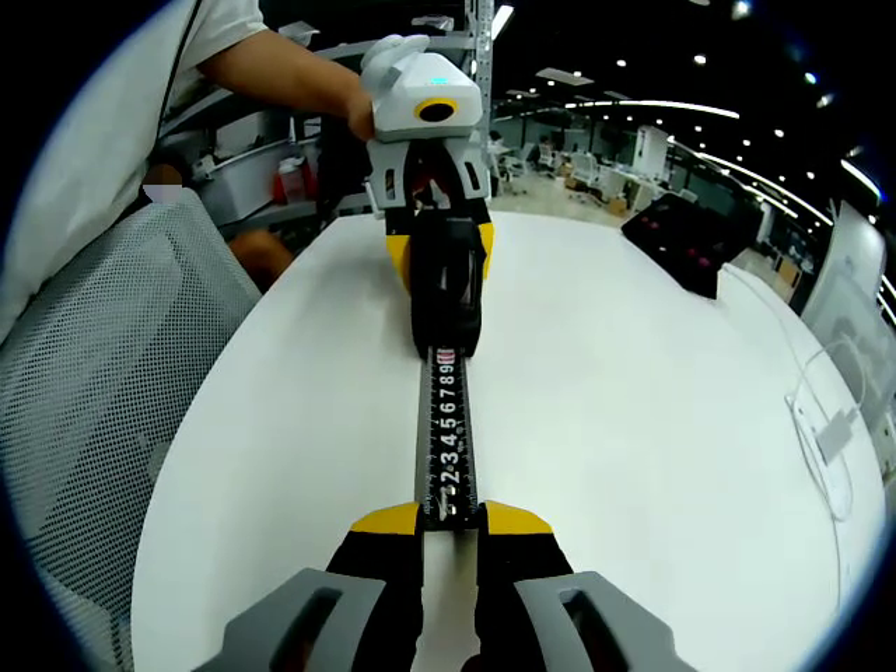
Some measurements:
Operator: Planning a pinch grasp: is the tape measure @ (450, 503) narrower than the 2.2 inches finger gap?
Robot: yes
